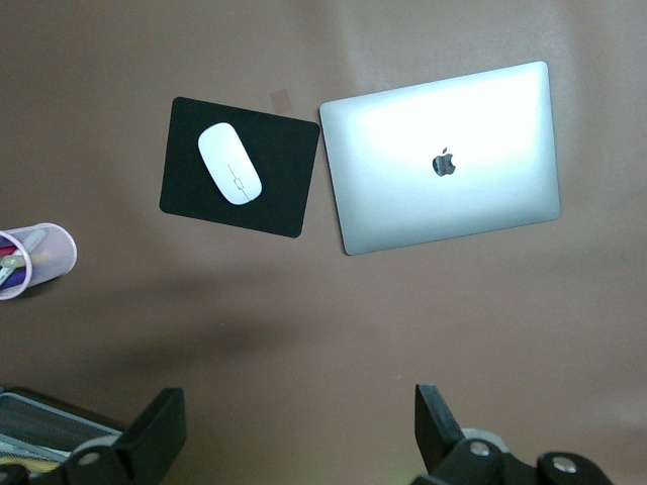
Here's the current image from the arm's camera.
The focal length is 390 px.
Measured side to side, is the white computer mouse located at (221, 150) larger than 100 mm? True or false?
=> False.
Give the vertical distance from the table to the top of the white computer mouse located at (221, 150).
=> 22 mm.
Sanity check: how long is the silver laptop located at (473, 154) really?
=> 298 mm.
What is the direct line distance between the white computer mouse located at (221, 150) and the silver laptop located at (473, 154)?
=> 338 mm.
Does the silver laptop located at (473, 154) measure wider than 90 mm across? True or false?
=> True.
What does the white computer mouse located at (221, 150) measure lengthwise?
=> 113 mm.
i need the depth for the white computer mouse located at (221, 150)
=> 523 mm.
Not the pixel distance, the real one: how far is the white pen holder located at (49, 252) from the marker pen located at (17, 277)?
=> 54 mm.
